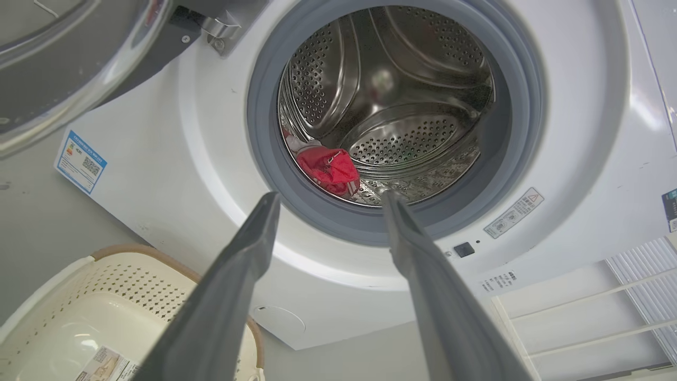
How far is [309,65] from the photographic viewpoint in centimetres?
65.0

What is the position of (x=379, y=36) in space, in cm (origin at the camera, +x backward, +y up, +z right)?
(-57.6, 32.8, 9.4)

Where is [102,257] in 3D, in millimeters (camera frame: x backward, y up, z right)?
(-321, -95, -300)

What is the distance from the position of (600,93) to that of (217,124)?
429mm

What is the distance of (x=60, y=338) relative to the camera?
0.344 meters

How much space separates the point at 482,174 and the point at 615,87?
158 millimetres

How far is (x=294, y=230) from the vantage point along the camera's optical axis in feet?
1.374

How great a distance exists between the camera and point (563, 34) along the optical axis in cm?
22.9

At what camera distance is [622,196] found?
27.9 cm

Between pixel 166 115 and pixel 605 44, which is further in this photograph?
pixel 166 115

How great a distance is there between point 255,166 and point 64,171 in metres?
0.349

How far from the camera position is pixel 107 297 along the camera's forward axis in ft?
1.328

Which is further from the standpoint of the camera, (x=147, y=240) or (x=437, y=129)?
(x=437, y=129)

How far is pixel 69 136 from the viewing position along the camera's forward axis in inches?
14.75

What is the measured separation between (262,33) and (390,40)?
395 mm

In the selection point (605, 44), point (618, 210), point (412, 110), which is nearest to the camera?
point (605, 44)

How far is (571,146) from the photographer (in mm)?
278

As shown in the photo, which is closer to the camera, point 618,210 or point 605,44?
point 605,44

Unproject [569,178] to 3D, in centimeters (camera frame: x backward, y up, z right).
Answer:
(-29.4, 0.5, 27.0)

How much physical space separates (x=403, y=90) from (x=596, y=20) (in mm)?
439

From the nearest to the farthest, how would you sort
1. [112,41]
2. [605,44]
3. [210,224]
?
[112,41] < [605,44] < [210,224]

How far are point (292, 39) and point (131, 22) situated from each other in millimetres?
179

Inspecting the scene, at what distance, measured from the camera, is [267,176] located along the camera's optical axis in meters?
0.369
